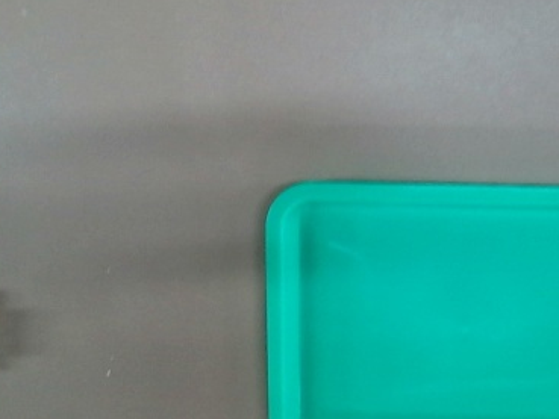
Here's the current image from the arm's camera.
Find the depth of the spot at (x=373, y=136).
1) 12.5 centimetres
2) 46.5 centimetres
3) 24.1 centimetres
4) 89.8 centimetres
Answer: 2
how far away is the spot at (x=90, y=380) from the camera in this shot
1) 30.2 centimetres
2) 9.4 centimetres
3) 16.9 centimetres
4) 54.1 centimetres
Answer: 4
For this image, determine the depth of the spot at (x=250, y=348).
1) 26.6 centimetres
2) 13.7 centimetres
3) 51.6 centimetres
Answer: 3
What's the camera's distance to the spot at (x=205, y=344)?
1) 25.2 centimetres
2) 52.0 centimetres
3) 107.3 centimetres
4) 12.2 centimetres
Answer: 2
